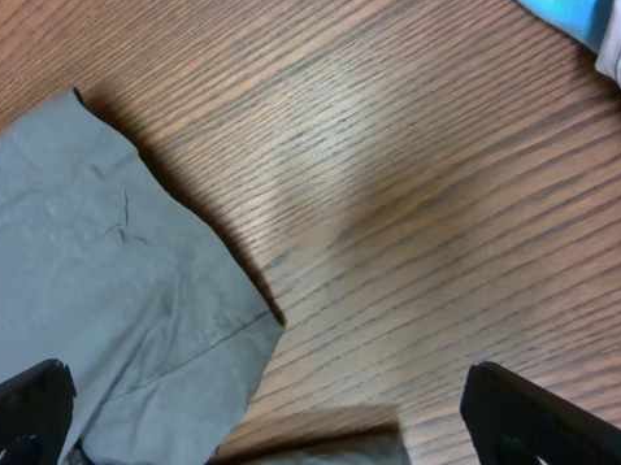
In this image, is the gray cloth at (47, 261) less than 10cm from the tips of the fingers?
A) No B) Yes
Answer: A
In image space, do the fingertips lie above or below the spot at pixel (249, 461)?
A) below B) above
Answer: B
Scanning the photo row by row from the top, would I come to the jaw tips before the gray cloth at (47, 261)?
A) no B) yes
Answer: A
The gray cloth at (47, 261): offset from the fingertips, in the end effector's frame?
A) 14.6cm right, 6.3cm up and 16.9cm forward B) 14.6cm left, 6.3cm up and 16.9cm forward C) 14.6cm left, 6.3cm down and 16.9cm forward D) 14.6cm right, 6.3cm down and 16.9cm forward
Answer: C
